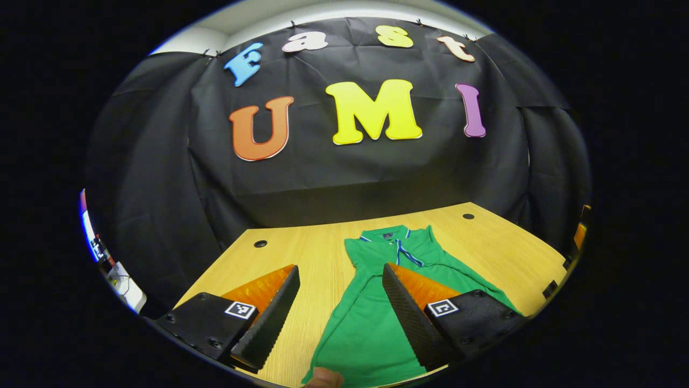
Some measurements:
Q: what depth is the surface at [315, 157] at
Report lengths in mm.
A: 625 mm
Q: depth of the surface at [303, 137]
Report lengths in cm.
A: 60.9 cm
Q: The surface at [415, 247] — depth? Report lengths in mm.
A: 424 mm
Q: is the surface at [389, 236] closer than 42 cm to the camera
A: nope
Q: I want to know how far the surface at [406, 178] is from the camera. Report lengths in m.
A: 0.639 m
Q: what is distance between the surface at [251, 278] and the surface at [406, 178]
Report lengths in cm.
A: 65.2 cm
